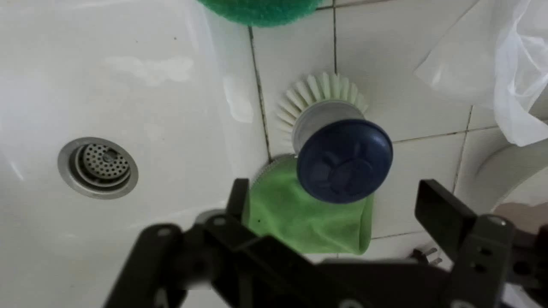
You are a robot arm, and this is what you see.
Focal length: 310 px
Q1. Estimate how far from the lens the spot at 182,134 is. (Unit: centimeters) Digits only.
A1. 45.6

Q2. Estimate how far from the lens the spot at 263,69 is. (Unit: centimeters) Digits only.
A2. 22.2

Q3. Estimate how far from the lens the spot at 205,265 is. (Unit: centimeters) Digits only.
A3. 11.5

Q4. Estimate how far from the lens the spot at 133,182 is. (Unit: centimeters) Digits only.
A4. 49.5

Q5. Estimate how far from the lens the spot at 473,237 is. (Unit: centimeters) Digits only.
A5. 9.9

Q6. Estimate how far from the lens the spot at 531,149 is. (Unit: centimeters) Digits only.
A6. 23.9

